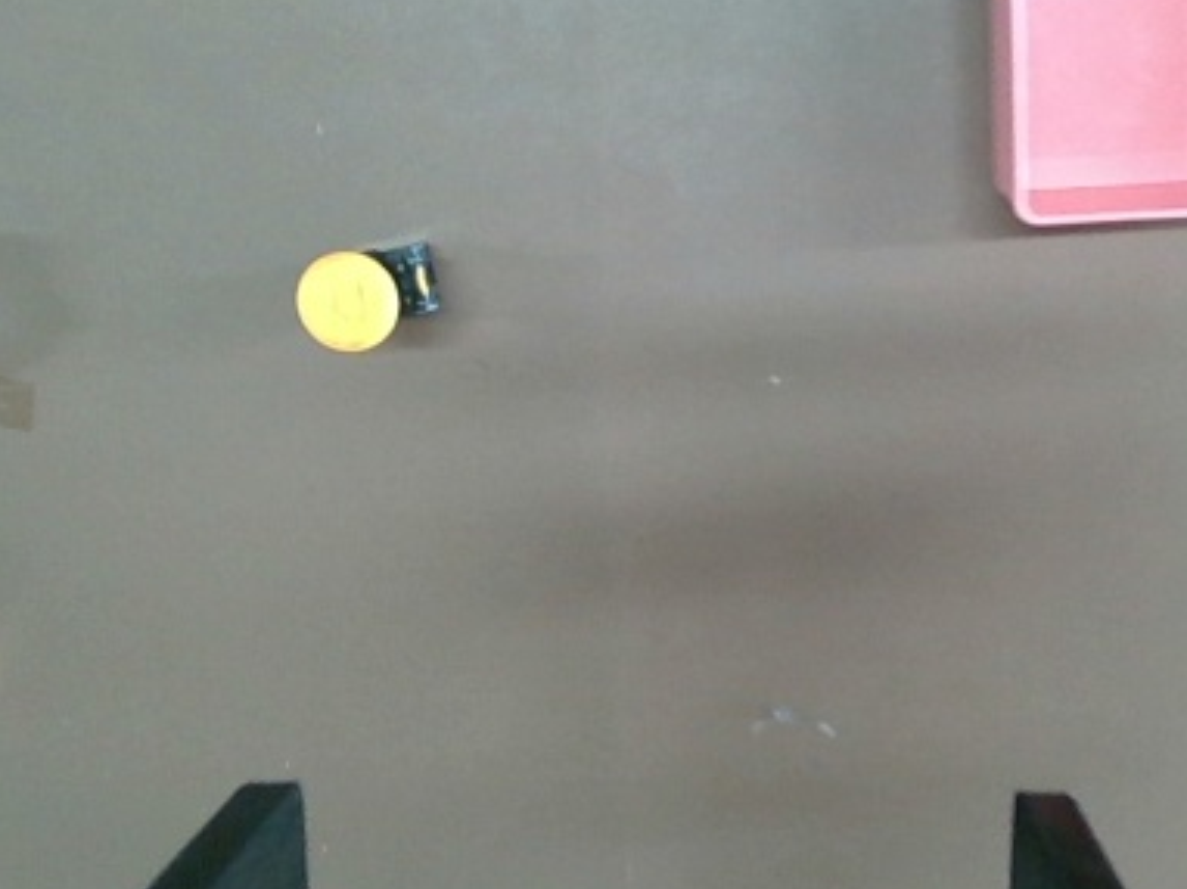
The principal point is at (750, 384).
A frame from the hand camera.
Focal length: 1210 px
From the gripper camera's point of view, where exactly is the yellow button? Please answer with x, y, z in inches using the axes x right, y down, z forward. -6.1, -1.3, 18.2
